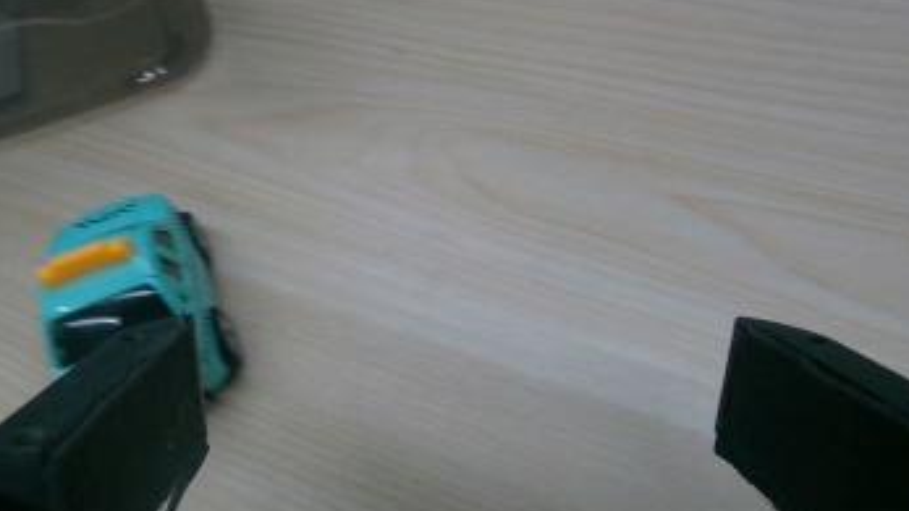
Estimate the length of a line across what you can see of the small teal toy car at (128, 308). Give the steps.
True size: about 4.1 cm
Edge pixels: (45, 335), (213, 282)
Apparent size = sqrt((213 - 45)^2 + (335 - 282)^2) = 176 px
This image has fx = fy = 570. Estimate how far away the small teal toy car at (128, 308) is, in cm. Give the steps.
Depth = focal length * true size / apparent size = 570 * 4.1 / 176 = 13.3 cm
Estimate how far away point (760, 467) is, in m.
0.079
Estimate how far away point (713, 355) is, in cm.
14.2
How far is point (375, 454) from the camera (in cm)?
13.7
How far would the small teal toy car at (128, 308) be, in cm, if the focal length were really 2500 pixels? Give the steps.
Depth = focal length * true size / apparent size = 2500 * 4.1 / 176 = 58.2 cm
